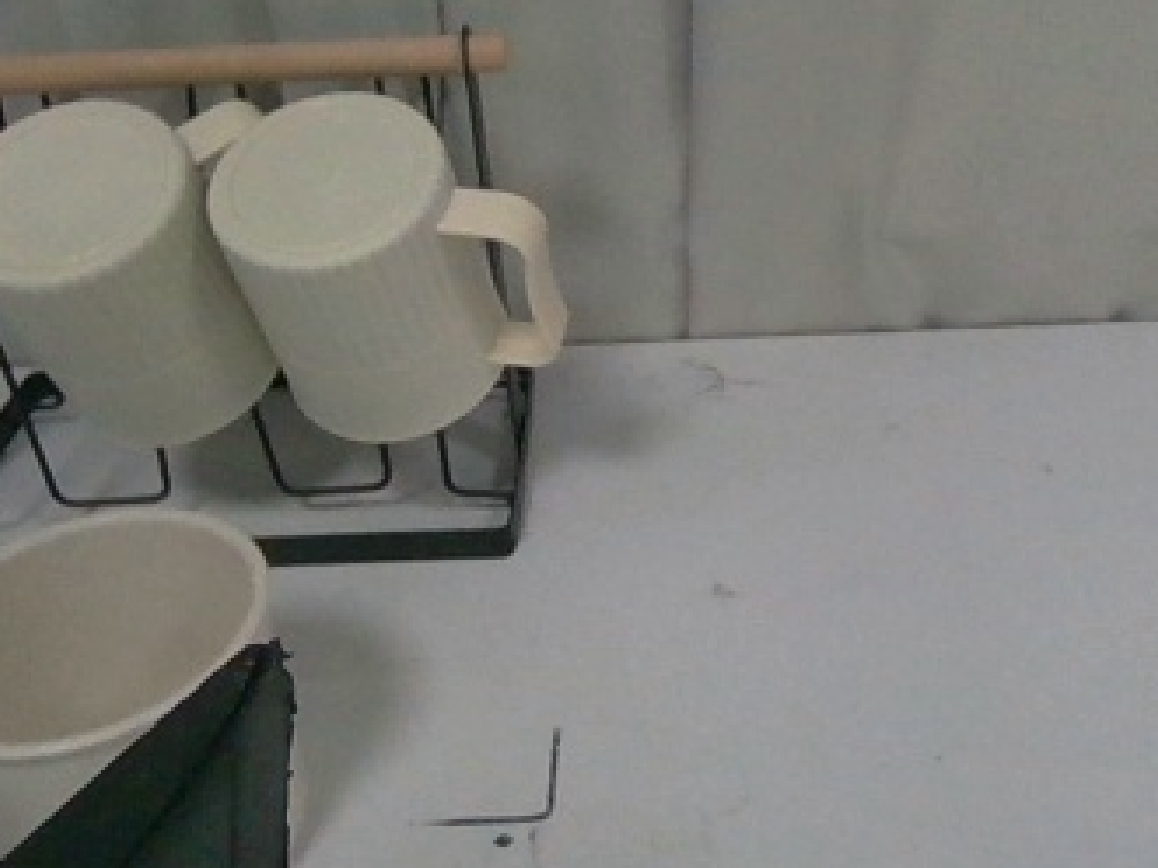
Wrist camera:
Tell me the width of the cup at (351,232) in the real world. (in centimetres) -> 8.7 cm
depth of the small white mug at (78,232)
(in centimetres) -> 41.2 cm
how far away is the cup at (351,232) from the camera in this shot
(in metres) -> 0.414 m
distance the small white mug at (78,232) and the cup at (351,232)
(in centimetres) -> 8.1 cm
